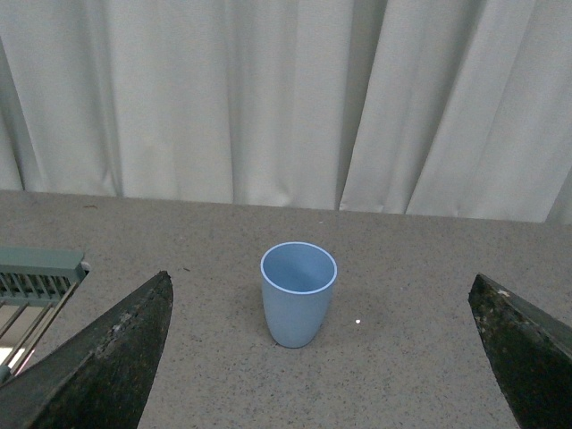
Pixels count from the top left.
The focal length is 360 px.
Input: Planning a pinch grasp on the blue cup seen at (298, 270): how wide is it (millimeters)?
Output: About 69 mm.
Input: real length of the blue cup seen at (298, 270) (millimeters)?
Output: About 119 mm.
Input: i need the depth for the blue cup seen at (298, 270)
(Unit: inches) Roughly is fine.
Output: Somewhere near 16 in.
